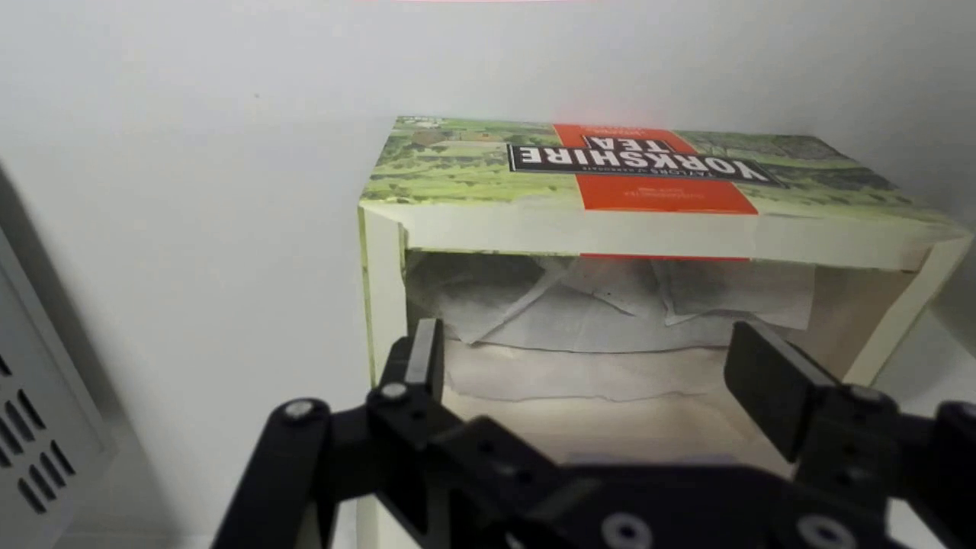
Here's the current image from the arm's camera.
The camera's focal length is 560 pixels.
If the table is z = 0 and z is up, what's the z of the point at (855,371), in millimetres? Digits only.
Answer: 122
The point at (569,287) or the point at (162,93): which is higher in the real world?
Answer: point at (569,287)
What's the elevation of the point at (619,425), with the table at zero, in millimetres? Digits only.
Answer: 107
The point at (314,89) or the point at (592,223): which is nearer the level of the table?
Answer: point at (314,89)
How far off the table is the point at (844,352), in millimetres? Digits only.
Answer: 112
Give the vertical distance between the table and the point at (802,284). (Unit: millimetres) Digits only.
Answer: 80
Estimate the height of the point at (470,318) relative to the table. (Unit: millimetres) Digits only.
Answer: 68
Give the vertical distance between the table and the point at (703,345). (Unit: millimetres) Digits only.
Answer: 61
